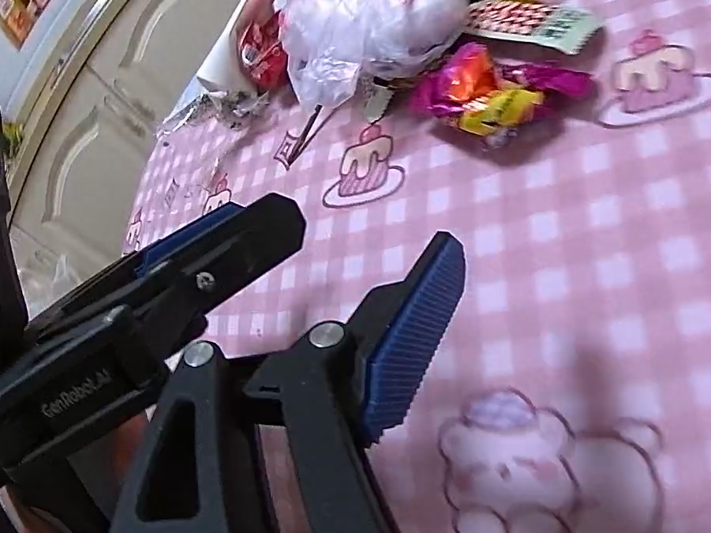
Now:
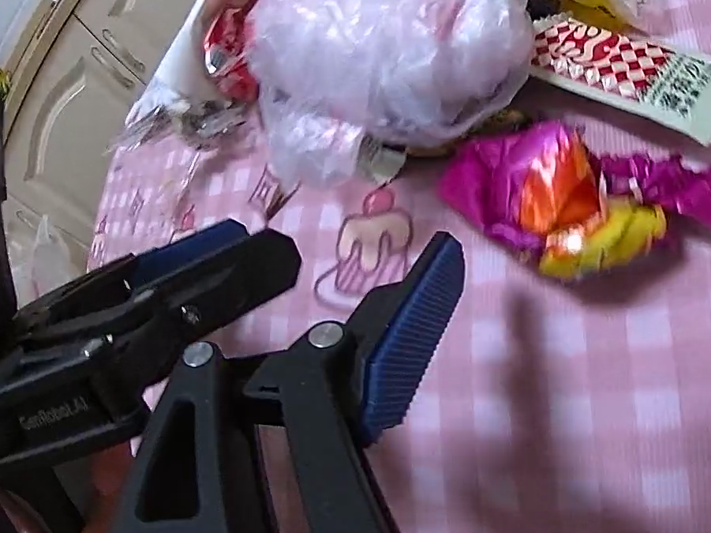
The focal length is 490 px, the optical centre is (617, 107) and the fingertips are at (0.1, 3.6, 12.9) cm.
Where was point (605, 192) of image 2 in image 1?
[500, 76]
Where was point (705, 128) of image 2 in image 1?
[571, 45]
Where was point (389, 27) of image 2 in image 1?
[375, 3]
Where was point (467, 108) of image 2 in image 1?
[424, 47]
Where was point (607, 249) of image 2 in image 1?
[500, 108]
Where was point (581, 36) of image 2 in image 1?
[499, 7]
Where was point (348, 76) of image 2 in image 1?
[351, 34]
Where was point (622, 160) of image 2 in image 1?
[517, 67]
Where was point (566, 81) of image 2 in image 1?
[487, 32]
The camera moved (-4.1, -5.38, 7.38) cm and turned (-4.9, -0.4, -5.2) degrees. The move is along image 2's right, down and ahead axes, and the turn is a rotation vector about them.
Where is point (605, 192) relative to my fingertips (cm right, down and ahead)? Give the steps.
Match in image 1: (500, 76)
Lens distortion: small
With the camera's turn undone = (500, 76) rotated by (4.9, 0.4, 5.2) degrees = (508, 23)
Disparity in y = 23 - 192 = -169 px
Pixels from centre = 23 - 107 = -84 px
Depth = (focal length * move down - pixels from centre * move ahead) / disparity = (490 * (-5.38) - (-84) * 7.38) / (-169) = (-2636.2 - (-619.92)) / (-169) = -2016.28 / (-169) = 11.9 cm
Right of the camera = (x - centre x) * depth / focal length = (605 - 617) * 11.9 / 490 = -0.3 cm
Down from the camera = (y - centre y) * depth / focal length = (192 - 107) * 11.9 / 490 = 2.1 cm
Offset = (right, down, depth) - fingertips = (-0.3, 2.1, 11.9) - (0.1, 3.6, 12.9) = (-0.4, -1.5, -1.0) cm
Between the fingers? maybe
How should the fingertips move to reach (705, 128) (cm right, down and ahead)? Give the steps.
Match in image 1: (571, 45)
Lens distortion: small
With the camera's turn undone = (571, 45) rotated by (4.9, 0.4, 5.2) degrees = (582, -2)
Disparity in y = -2 - 128 = -130 px
Pixels from centre = -2 - 107 = -109 px
Depth = (focal length * move down - pixels from centre * move ahead) / disparity = (490 * (-5.38) - (-109) * 7.38) / (-130) = (-2636.2 - (-804.42)) / (-130) = -1831.78 / (-130) = 14.1 cm
Right of the camera = (x - centre x) * depth / focal length = (705 - 617) * 14.1 / 490 = 2.5 cm
Down from the camera = (y - centre y) * depth / focal length = (128 - 107) * 14.1 / 490 = 0.6 cm
Offset = (right, down, depth) - fingertips = (2.5, 0.6, 14.1) - (0.1, 3.6, 12.9) = (2.4, -3.0, 1.2) cm
Between the fingers? no
